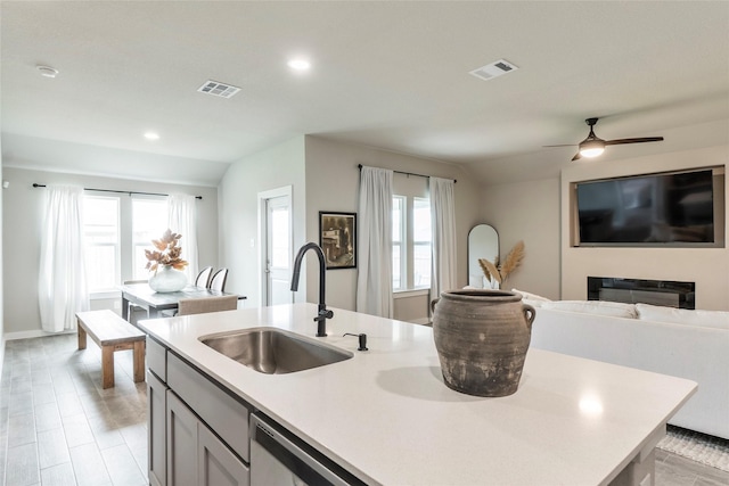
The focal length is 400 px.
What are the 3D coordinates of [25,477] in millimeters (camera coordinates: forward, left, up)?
(2260, 1938, -1342)

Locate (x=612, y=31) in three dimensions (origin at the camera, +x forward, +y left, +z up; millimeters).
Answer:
(2477, -1553, 1328)

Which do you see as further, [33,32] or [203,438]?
[33,32]

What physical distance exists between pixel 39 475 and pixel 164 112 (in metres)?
3.17

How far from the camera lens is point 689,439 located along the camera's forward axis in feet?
8.51

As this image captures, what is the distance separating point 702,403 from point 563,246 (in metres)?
3.86

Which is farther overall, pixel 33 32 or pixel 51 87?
pixel 51 87

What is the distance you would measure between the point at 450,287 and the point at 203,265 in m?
4.32

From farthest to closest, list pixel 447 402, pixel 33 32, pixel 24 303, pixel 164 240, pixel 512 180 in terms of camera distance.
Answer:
pixel 512 180 > pixel 24 303 > pixel 164 240 > pixel 33 32 > pixel 447 402

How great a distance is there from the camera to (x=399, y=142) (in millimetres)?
5270

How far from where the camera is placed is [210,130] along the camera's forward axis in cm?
469

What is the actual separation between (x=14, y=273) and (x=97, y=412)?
3.67 metres

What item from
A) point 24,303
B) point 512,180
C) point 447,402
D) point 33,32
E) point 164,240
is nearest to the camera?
point 447,402

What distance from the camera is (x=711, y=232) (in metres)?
4.82

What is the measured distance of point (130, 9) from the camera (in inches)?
87.0

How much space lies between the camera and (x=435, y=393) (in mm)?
1134

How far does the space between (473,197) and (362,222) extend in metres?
2.82

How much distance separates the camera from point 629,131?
477 cm

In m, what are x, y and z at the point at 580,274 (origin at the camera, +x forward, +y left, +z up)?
(5.95, -3.25, -0.48)

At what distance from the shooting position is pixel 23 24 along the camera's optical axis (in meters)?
2.36

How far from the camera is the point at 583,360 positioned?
1452 mm

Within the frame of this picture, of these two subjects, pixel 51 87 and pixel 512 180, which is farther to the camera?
pixel 512 180

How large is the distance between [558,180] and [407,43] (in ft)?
15.3
